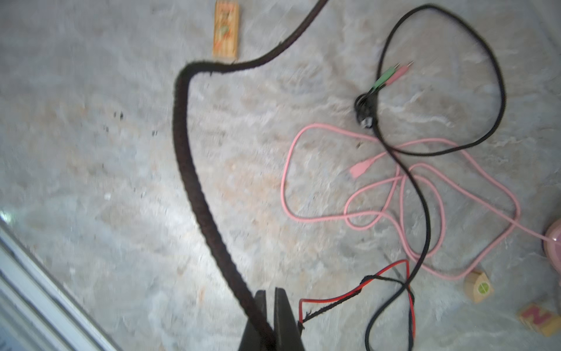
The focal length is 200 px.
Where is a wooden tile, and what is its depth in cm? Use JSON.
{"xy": [226, 30], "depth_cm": 24.3}
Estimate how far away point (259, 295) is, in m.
0.093
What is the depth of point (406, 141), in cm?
27.1
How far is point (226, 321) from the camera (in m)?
0.282
